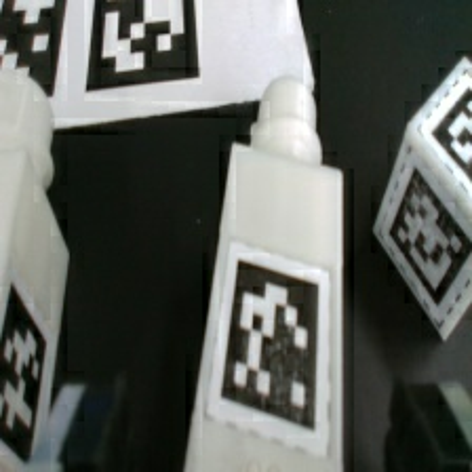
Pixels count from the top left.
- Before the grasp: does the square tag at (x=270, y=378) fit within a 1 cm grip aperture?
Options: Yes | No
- No
